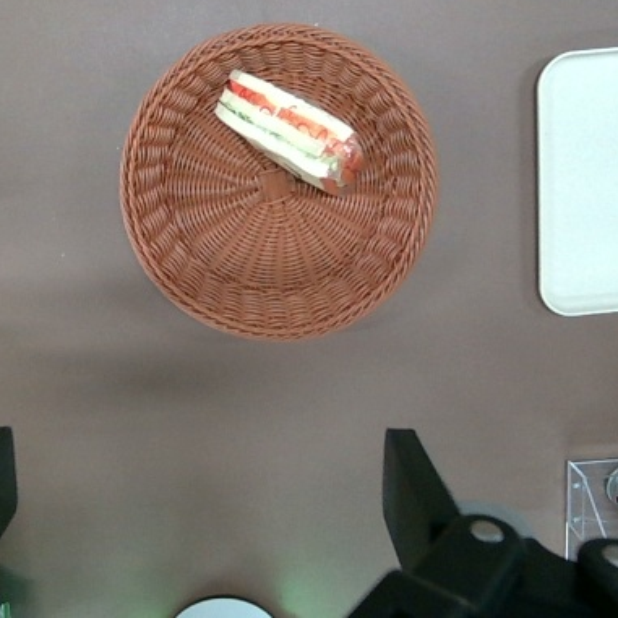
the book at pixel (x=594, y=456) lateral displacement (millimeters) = No book visible
